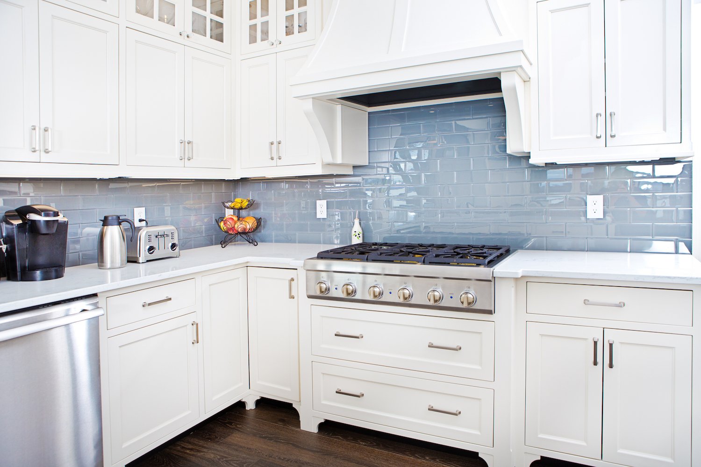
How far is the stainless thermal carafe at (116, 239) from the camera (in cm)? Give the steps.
Edges: (120, 215), (106, 269)
True size ≈ 26.3 cm
Size in pixels = √((120 - 106)² + (269 - 215)²) = 56 px
Focal length ≈ 500 px
Distance = focal length × true size / size in pixels = 500 × 26.3 / 56 = 234.8 cm
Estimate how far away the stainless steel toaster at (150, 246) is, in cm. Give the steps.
Edges: (127, 243), (178, 244)
True size ≈ 27.2 cm
Size in pixels = √((178 - 127)² + (244 - 243)²) = 51 px
Distance = focal length × true size / size in pixels = 500 × 27.2 / 51 = 266.7 cm
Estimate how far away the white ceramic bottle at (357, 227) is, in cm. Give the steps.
Edges: (357, 211), (357, 243)
True size ≈ 20.1 cm
Size in pixels = 243 - 211 = 32 px
Distance = focal length × true size / size in pixels = 500 × 20.1 / 32 = 314.1 cm
